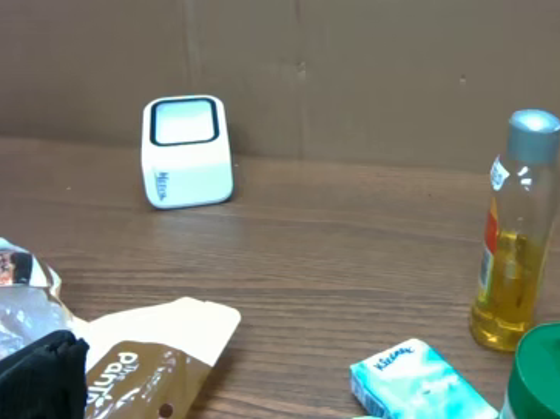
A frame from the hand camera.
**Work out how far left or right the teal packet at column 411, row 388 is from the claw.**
right 3.3 cm

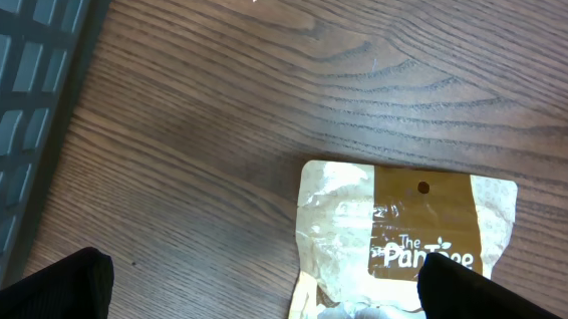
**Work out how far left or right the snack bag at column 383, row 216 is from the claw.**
right 7.2 cm

